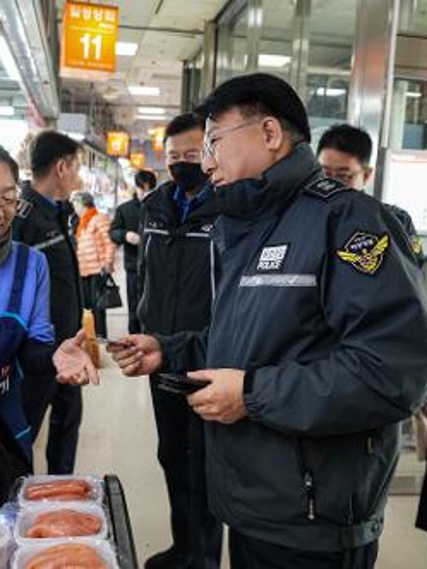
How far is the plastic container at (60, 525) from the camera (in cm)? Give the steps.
Edge pixels: (14, 525), (106, 522)
Actual size ≈ 18.3 cm
Size in pixels = √((106 - 14)² + (525 - 522)²) = 92 px
Focal length ≈ 580 px
Depth = focal length · actual size / size in pixels = 580 · 18.3 / 92 = 115.4 cm
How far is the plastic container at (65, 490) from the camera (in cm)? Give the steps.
Edge pixels: (18, 491), (102, 488)
Actual size ≈ 18.3 cm
Size in pixels = √((102 - 18)² + (491 - 488)²) = 84 px
Depth = focal length · actual size / size in pixels = 580 · 18.3 / 84 = 126.4 cm
